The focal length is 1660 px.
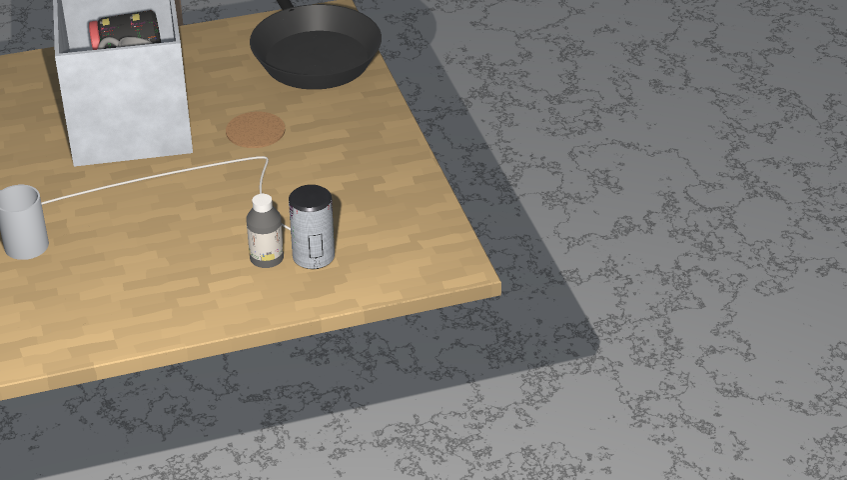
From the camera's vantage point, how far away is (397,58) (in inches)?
186.60

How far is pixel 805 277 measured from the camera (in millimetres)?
3999

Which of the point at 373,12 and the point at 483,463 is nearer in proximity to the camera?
the point at 483,463

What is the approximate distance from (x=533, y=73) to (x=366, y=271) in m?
2.19

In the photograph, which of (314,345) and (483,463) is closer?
(483,463)

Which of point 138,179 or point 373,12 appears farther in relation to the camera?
point 373,12

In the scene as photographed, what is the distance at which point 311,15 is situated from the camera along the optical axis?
10.188 ft

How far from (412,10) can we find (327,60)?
194.3cm

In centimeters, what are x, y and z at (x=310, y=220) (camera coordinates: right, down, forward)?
(-17.2, -3.0, 252.0)

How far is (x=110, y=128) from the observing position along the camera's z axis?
2760mm

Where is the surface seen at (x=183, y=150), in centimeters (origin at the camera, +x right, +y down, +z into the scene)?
(-40.7, -15.1, 281.6)

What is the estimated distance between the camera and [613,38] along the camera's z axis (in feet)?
15.80

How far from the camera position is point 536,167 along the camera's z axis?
4341mm

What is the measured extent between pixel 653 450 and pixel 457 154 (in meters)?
1.14

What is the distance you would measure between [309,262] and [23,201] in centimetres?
46.5

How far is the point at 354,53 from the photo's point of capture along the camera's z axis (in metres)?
3.05

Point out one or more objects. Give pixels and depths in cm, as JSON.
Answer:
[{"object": "bottle", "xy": [265, 233], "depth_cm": 254.6}, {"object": "pan", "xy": [315, 45], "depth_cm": 307.2}]

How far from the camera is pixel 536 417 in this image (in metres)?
3.64
